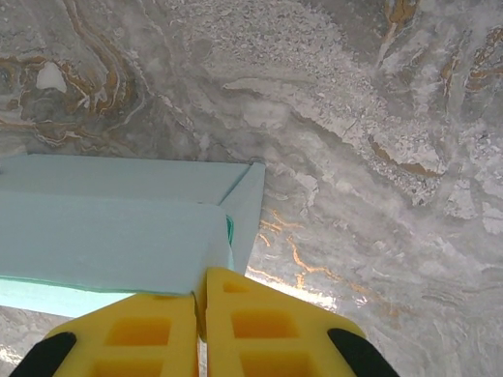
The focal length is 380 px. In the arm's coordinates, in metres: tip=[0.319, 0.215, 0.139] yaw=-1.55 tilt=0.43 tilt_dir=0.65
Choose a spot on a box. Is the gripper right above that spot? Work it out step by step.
Box: at (61, 235)
Going straight down, the gripper lands at: (245, 209)
Error right in the image ≈ -0.039 m
Error up in the image ≈ 0.012 m, after correcting for the viewing angle (in raw pixels, the point is below the landing spot)
Image right, in the arm's axes = (cos(yaw), sin(yaw)) = (cos(-1.55), sin(-1.55)) = (0.021, -1.000)
Image up, in the arm's axes = (-sin(yaw), cos(yaw)) = (1.000, 0.021)
Move = error right × image right + error up × image up = -0.039 × (0.021, -1.000) + 0.012 × (1.000, 0.021) = (0.011, 0.039) m
Target = tip + move = (0.319, 0.215) + (0.011, 0.039) = (0.330, 0.254) m
Length of the move = √(0.011² + 0.039²) = 0.041 m
Lined up (within 0.02 m)? 0.041 ≥ 0.02, so no
